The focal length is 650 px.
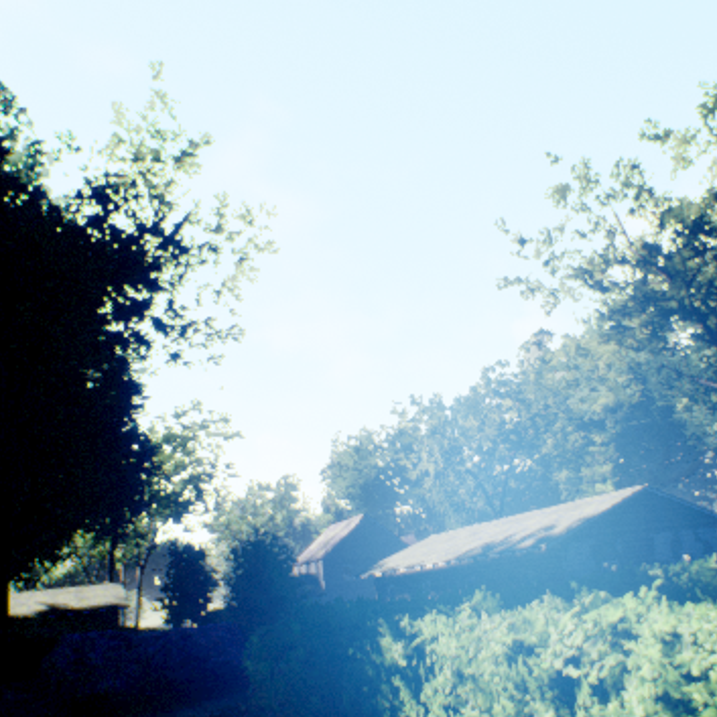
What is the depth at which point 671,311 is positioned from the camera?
111 feet

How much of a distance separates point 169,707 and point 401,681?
12.3 m

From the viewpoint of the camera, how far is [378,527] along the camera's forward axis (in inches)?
2758

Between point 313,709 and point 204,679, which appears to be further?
point 204,679

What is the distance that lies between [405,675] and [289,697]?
3.50 m

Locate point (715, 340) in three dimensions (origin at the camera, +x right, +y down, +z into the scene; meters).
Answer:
(19.81, -0.92, 33.63)

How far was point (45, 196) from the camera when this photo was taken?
3986 cm

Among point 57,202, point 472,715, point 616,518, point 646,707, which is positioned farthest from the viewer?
point 57,202

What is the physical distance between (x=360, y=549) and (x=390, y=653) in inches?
2345

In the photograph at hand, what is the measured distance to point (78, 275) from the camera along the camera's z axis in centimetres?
2784

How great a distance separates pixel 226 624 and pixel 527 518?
56.7 ft

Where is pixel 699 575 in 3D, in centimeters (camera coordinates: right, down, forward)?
(1084, 695, 1872)

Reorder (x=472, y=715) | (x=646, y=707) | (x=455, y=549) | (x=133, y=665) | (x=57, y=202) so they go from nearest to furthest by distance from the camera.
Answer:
(x=646, y=707), (x=472, y=715), (x=133, y=665), (x=455, y=549), (x=57, y=202)

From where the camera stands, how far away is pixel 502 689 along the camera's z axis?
800cm

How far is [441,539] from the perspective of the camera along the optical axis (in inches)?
1640

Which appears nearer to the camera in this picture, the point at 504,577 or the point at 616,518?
the point at 616,518

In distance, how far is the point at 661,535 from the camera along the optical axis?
28101mm

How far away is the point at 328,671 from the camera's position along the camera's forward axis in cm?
1331

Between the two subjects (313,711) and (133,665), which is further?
(133,665)

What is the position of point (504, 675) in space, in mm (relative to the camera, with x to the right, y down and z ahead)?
(1876, 4072, 7761)

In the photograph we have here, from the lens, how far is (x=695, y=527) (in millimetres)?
29077

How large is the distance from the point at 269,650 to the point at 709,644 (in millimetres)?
9953

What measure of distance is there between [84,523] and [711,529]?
160 feet
